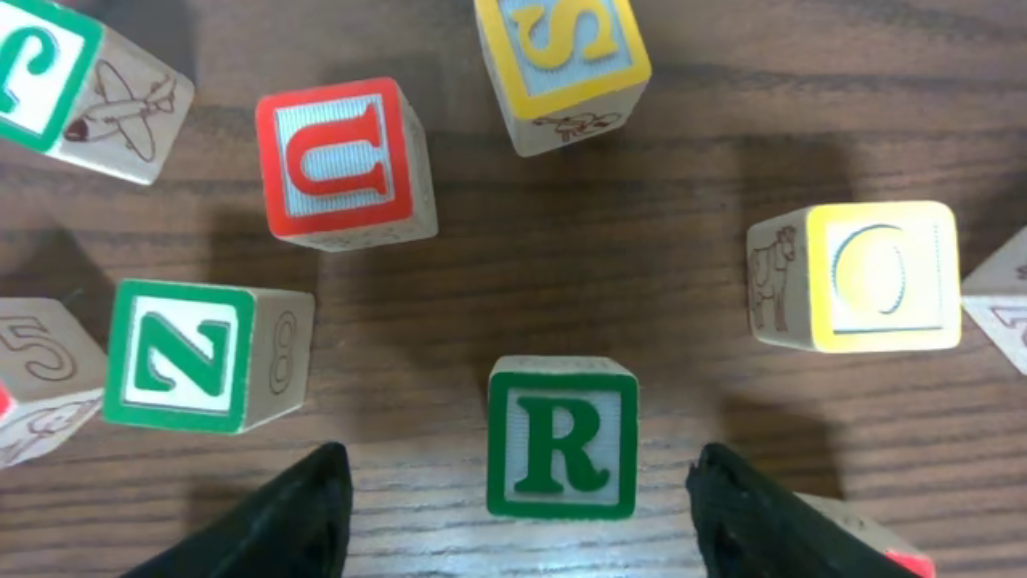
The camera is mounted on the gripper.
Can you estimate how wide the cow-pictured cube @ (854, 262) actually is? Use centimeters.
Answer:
The physical width of the cow-pictured cube @ (854, 262) comes out to 2.9 centimeters.
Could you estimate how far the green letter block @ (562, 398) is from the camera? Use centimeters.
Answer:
In camera coordinates, the green letter block @ (562, 398) has a depth of 10.3 centimeters.
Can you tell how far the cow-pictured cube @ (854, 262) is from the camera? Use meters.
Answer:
Relative to the camera, the cow-pictured cube @ (854, 262) sits at a depth of 0.103 meters.
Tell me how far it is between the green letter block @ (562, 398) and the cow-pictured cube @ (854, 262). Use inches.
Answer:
The green letter block @ (562, 398) and the cow-pictured cube @ (854, 262) are 2.5 inches apart.
